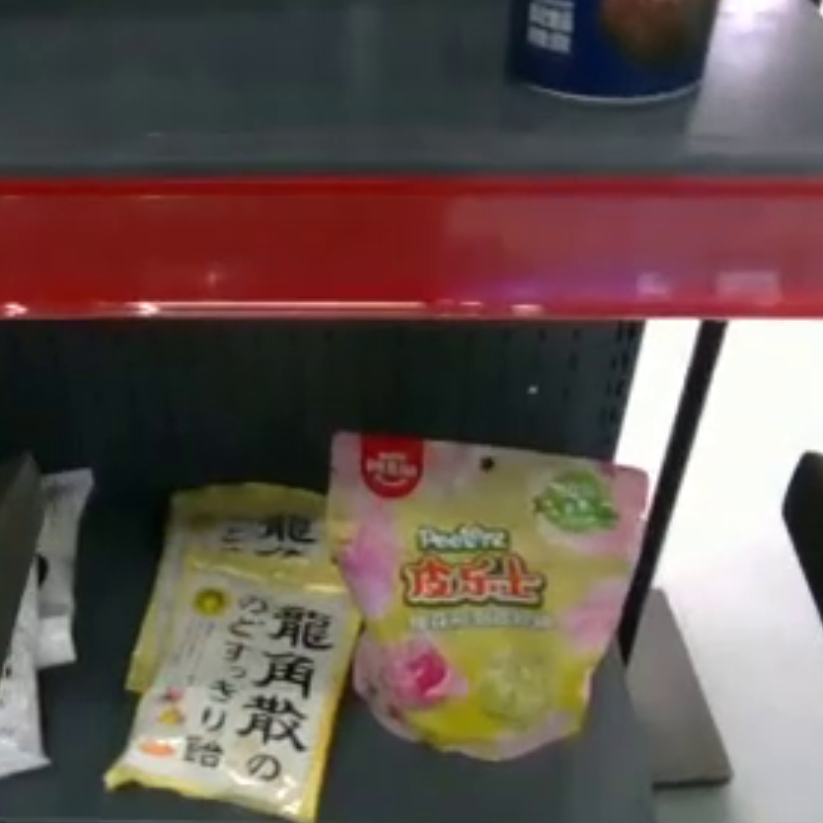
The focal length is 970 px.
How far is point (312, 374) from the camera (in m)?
0.706
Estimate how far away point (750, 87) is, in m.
0.307
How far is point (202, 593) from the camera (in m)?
0.672
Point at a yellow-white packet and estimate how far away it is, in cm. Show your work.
Position in the image: (244, 655)
Edges: (165, 665), (335, 705)
Size in pixels = sqrt((335 - 165)**2 + (705 - 665)**2) = 175 px
Physical size ~ 11.4 cm
Distance from the camera = focal length * physical size / size in pixels = 970 * 11.4 / 175 = 63.2 cm
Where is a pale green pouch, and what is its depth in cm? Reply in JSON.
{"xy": [486, 596], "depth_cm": 54.7}
